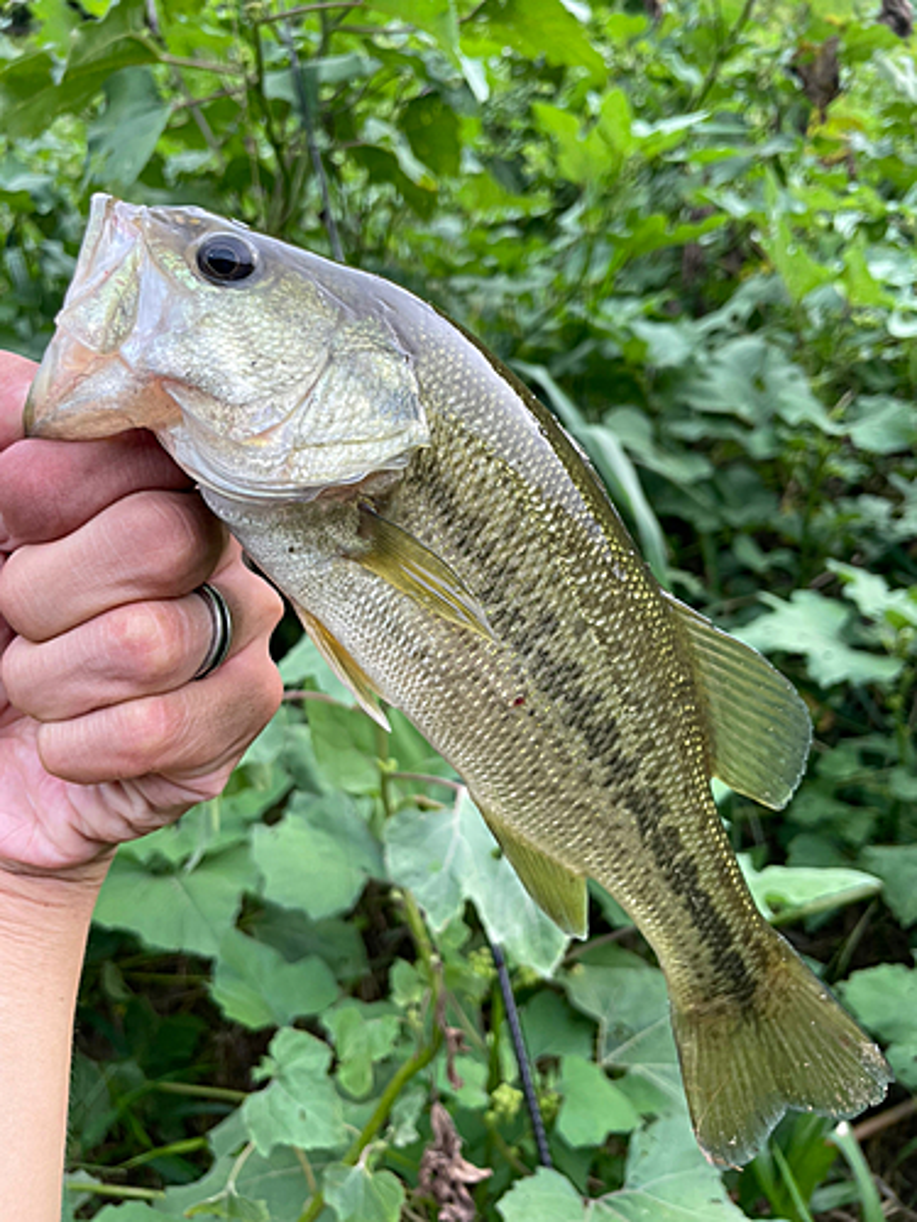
I'd like the distance from the camera to the silver ring at (218, 631).
(1) 171 mm (2) 90 mm (3) 325 mm
(3) 325 mm
